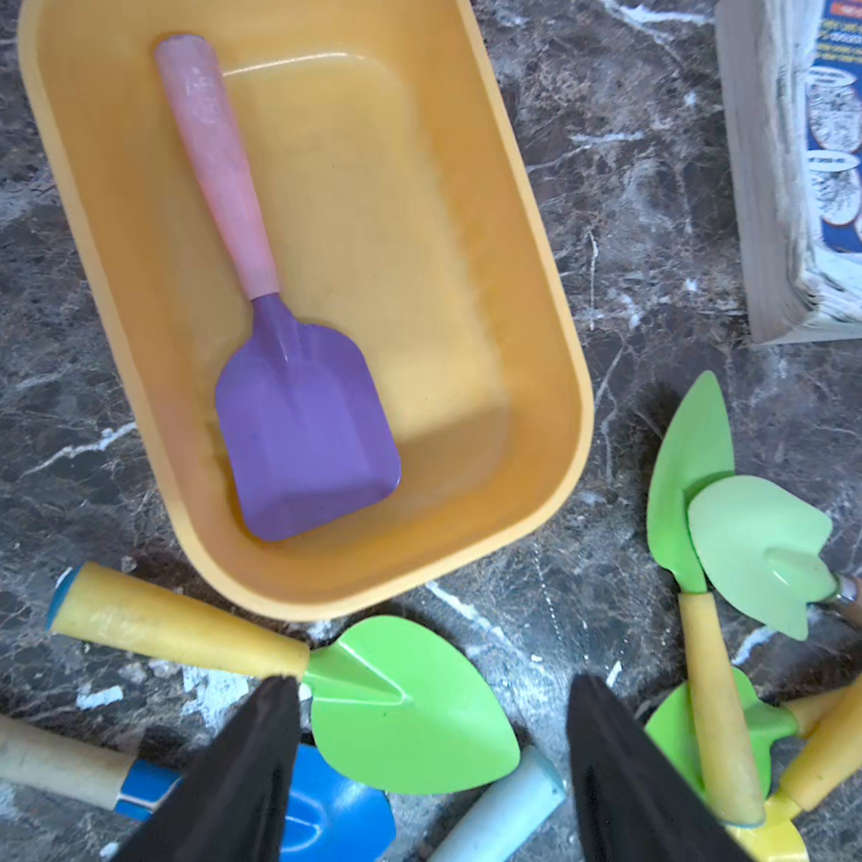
Operator: Sweeping sideways from the photo's centre, which direction gets you to the pink handle seen at (223, 174) before you hit the edge, left or right?
Robot: left
Operator: Mirror this picture across its vertical midline: is the pink handle seen at (223, 174) now right or left of centre?
Robot: right
